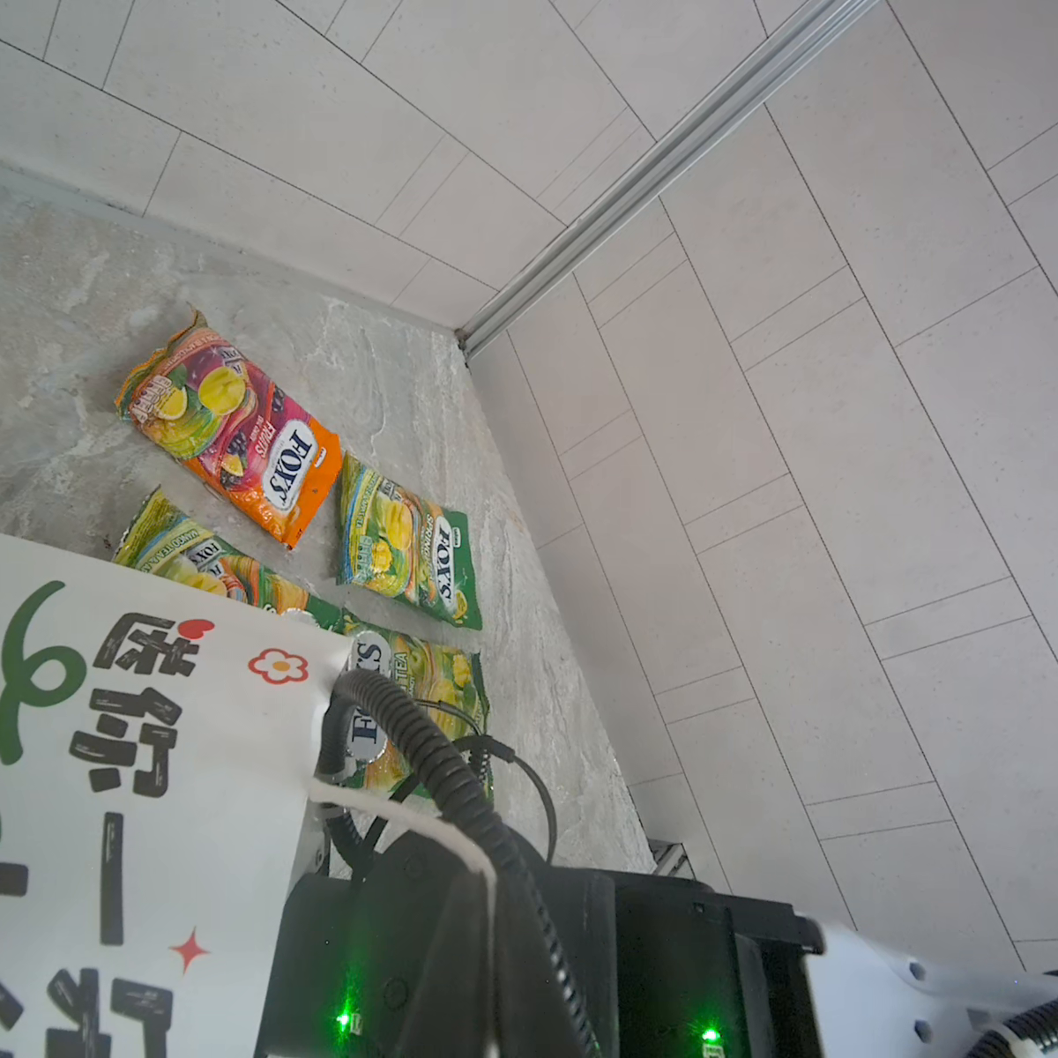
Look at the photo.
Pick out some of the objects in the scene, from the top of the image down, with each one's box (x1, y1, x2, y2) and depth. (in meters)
- orange candy bag: [116, 311, 343, 548]; 0.460 m
- green yellow candy bag: [339, 452, 482, 629]; 0.592 m
- green yellow candy bag: [113, 488, 345, 632]; 0.416 m
- green yellow candy bag: [341, 610, 489, 794]; 0.561 m

